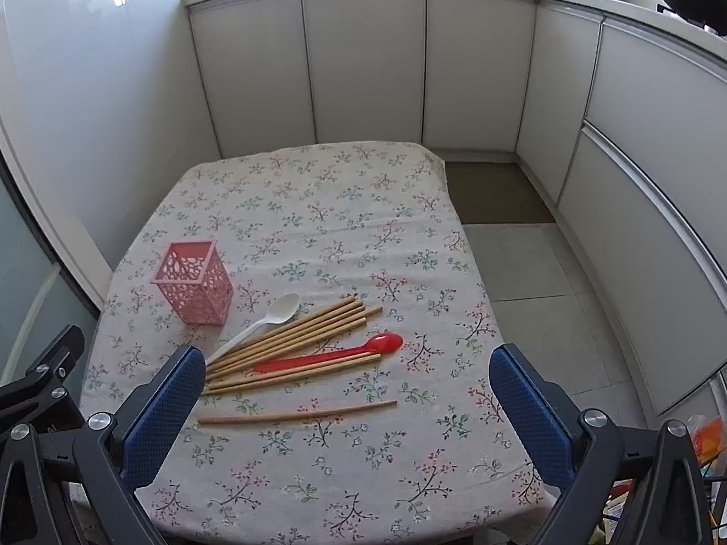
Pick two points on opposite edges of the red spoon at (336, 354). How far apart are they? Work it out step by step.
True size ≈ 18.9 cm
Opposite edges: (258, 372), (402, 339)
Size in pixels = √((402 − 258)² + (372 − 339)²) = 148 px
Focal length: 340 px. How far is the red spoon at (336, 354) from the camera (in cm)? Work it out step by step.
Depth = focal length × true size / size in pixels = 340 × 18.9 / 148 = 43.4 cm
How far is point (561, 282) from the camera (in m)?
0.864
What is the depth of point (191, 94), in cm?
99.1
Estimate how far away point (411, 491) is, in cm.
28.5
